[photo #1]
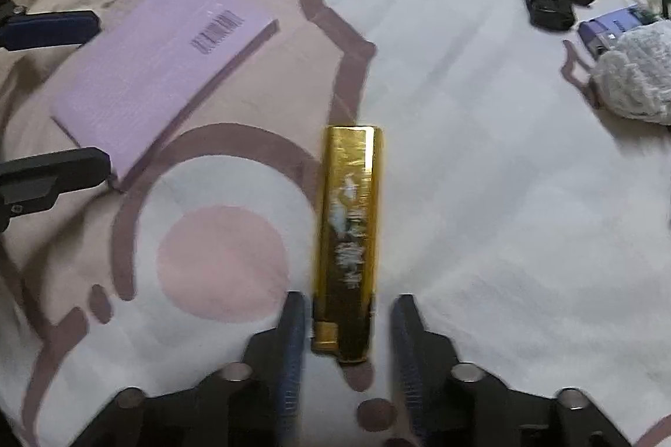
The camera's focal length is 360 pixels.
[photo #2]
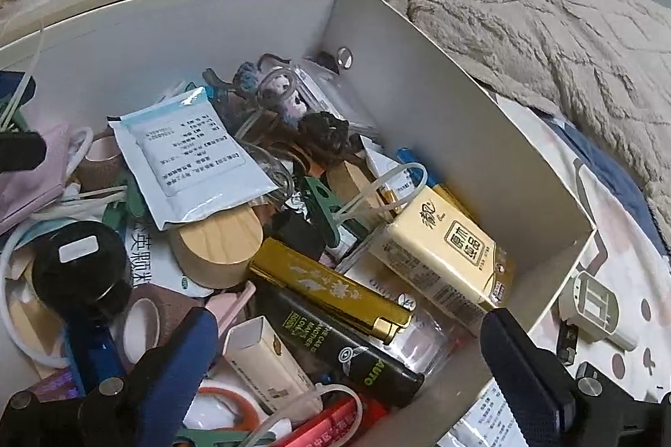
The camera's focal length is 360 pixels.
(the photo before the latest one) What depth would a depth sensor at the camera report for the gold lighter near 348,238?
4.6 inches
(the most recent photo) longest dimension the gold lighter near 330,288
3.0 inches
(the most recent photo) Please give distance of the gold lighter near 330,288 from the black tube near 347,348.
1.1 inches
